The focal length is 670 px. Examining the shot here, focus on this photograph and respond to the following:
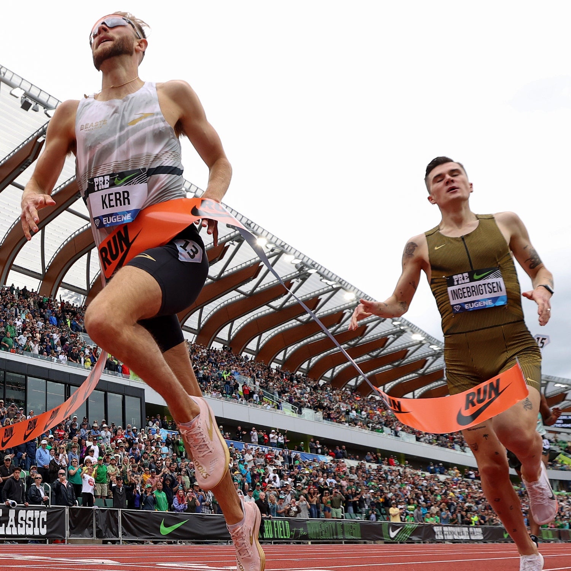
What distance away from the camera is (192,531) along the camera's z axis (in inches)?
563

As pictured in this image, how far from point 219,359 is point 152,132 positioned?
3138cm

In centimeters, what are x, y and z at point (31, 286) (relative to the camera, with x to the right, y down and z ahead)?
(-1101, 2, 2925)

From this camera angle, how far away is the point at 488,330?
3996 millimetres

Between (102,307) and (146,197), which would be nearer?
(102,307)

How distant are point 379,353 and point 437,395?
33.6 ft

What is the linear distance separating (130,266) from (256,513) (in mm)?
1256

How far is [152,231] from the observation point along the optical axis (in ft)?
9.48

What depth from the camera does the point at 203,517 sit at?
14.6 meters

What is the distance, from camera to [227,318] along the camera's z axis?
36.0 metres

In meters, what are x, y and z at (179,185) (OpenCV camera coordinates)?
(-0.49, -0.46, 3.12)

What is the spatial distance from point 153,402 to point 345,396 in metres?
19.5

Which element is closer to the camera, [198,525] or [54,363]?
[198,525]

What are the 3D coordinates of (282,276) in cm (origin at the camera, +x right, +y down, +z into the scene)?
(-14, -43, 3275)

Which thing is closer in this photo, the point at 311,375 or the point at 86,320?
the point at 86,320

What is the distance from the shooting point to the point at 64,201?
76.6ft

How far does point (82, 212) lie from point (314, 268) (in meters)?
11.5

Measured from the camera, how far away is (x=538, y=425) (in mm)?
4129

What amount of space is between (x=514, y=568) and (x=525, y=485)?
3.68ft

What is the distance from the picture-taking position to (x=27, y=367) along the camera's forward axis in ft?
70.7

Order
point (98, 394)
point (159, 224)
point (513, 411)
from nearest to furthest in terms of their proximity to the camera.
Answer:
point (159, 224) < point (513, 411) < point (98, 394)

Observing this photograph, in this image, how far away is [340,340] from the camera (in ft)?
130

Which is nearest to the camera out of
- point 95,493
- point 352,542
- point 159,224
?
point 159,224
